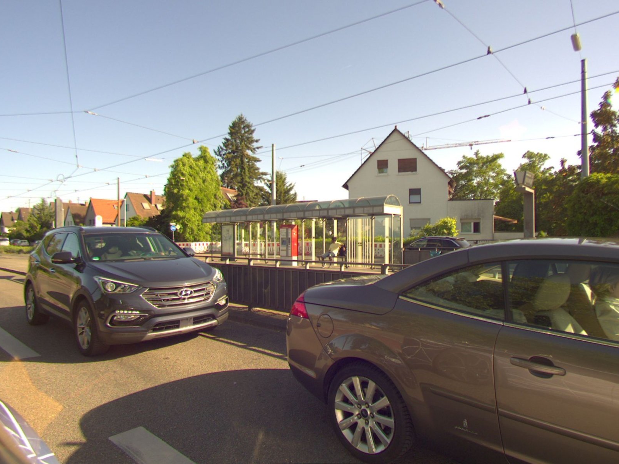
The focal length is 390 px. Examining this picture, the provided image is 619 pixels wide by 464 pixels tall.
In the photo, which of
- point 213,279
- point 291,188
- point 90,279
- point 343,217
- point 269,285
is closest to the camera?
point 90,279

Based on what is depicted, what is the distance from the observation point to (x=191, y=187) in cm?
4542

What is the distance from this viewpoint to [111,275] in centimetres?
472

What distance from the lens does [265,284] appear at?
6752mm

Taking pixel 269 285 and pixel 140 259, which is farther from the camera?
pixel 269 285

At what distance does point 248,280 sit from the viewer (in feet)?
23.1

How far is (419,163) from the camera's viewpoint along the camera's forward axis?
35.4 meters

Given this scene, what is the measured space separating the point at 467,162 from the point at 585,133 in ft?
125

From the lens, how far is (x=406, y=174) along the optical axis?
117 ft

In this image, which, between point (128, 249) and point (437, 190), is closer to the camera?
point (128, 249)

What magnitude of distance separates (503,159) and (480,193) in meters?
5.53

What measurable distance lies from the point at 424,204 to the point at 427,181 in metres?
2.03

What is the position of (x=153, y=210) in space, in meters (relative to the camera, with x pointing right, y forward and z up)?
(-29.75, 74.37, 3.94)

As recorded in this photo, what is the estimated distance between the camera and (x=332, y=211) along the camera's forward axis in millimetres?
16193

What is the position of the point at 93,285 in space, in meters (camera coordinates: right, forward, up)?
(-2.62, 4.78, -0.63)

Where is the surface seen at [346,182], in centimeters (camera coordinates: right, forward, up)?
(365, 3733, 466)

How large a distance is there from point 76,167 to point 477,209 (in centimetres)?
3011

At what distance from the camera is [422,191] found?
35.3 metres

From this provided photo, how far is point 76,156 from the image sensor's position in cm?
1791

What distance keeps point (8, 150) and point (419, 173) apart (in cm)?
2963

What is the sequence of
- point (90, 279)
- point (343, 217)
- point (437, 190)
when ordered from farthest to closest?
point (437, 190), point (343, 217), point (90, 279)

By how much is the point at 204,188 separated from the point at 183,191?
3.06 meters

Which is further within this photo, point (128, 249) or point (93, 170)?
point (93, 170)
